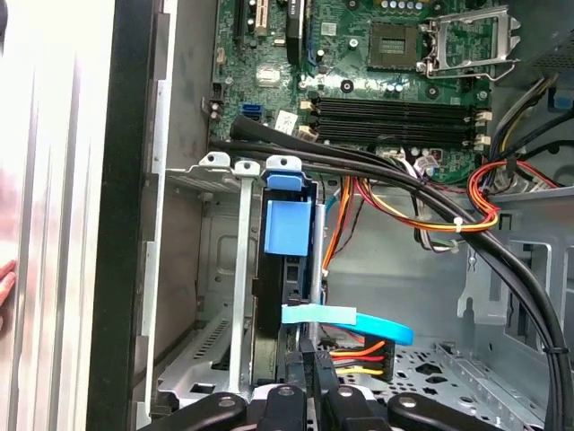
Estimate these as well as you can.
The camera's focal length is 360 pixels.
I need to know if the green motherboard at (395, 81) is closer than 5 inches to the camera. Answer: No
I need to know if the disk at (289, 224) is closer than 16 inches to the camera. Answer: Yes
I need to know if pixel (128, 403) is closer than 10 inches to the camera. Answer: Yes
